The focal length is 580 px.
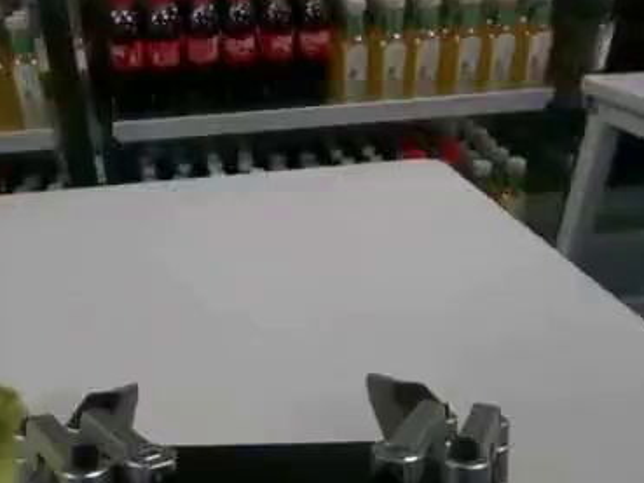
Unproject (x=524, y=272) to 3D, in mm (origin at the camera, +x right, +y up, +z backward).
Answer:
(162, -26, -496)

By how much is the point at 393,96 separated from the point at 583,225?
1.433ft

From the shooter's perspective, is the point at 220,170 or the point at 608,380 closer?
the point at 608,380

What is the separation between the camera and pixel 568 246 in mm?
1187

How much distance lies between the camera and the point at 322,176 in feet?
2.216

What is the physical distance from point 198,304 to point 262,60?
0.786 metres

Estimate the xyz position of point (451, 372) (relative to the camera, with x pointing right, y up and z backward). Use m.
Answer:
(0.081, -0.084, -0.380)

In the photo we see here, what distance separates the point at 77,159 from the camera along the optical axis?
1.005 meters

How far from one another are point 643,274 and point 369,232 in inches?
72.38

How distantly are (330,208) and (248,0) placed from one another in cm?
64.8

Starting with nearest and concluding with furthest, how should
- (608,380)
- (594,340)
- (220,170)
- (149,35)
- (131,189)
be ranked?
1. (608,380)
2. (594,340)
3. (131,189)
4. (149,35)
5. (220,170)

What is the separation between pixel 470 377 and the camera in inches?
14.78

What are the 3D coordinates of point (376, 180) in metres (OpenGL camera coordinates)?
(0.057, 0.068, -0.668)

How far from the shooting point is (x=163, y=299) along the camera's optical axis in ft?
1.448

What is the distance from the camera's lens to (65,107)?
37.94 inches

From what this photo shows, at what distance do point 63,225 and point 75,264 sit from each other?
8.5cm

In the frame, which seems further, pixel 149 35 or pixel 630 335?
pixel 149 35

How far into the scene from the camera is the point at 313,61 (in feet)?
3.759

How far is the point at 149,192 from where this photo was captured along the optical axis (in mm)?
626

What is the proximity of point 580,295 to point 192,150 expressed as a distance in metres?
1.016

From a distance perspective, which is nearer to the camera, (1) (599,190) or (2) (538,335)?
(2) (538,335)

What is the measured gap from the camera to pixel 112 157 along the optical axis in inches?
42.75

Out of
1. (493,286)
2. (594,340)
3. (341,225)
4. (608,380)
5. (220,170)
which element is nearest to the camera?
(608,380)
